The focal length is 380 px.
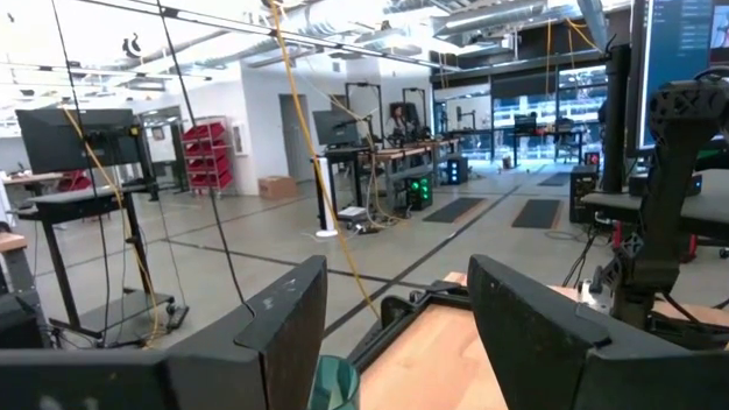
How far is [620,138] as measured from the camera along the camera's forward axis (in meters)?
0.990

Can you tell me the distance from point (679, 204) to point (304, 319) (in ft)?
2.154

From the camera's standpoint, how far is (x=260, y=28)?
5.219 m

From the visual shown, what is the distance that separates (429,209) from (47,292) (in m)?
4.288

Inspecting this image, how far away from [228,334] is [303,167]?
7636 mm

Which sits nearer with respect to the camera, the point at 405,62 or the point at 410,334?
the point at 410,334

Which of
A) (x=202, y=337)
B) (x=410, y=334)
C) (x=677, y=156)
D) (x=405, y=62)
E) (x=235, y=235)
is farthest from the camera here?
(x=405, y=62)

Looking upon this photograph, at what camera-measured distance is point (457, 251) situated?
371.5cm

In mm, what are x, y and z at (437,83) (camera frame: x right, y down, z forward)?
(1294, -2159, 6690)

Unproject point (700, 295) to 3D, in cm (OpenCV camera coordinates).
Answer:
(227.2, 61.0, 248.4)

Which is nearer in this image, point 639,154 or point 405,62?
point 639,154

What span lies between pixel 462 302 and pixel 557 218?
417.2 cm

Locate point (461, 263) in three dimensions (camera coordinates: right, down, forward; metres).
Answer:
(0.886, 0.536, 3.412)

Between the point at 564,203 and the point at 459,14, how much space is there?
10.281 feet

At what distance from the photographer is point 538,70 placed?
6150 mm

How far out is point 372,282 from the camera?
319.4cm

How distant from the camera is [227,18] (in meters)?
5.011

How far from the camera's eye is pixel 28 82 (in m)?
4.908

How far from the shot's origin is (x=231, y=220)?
5574mm

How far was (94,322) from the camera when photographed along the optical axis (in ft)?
8.121

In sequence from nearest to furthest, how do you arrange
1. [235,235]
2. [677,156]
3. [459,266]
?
1. [677,156]
2. [459,266]
3. [235,235]

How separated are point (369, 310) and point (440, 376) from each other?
2.176 metres

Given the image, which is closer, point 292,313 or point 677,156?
point 292,313
